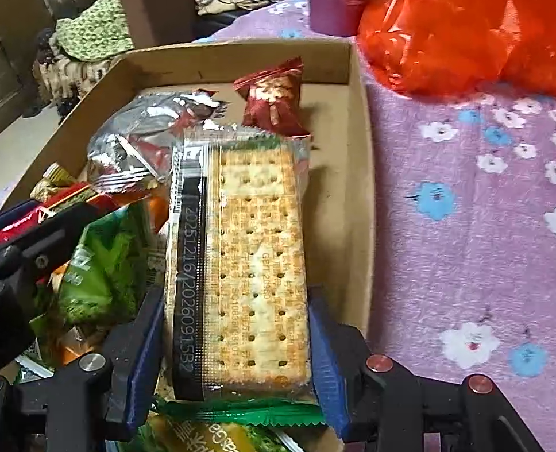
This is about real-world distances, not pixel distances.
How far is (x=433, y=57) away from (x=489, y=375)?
21.0cm

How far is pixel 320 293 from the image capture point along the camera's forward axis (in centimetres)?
11.5

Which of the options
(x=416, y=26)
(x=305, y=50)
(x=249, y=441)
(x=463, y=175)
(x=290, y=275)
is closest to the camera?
(x=249, y=441)

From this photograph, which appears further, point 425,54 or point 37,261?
point 425,54

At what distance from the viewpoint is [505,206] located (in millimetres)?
172

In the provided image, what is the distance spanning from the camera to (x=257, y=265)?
0.372ft

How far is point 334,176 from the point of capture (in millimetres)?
202

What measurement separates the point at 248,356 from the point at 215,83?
24.8 cm

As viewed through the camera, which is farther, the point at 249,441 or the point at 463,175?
the point at 463,175

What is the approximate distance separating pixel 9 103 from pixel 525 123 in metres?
3.252

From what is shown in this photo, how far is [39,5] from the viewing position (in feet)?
6.614

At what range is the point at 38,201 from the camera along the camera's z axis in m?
0.141

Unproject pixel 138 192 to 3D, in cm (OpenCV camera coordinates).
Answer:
(-6.5, -1.5, 15.7)

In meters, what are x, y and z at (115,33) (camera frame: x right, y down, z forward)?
(-0.815, -0.993, 1.473)

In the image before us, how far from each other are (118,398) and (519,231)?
7.72 inches

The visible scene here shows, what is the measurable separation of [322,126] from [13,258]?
0.200 meters

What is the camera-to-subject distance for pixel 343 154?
213mm

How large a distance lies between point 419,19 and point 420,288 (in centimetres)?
18.9

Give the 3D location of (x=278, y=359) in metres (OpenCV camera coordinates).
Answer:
(0.001, 0.040, 0.100)

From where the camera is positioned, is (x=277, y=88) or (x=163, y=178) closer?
(x=163, y=178)

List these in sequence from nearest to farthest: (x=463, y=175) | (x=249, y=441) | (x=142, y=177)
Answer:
1. (x=249, y=441)
2. (x=142, y=177)
3. (x=463, y=175)

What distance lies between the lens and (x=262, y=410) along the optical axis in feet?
0.317

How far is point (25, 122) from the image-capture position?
2.161m
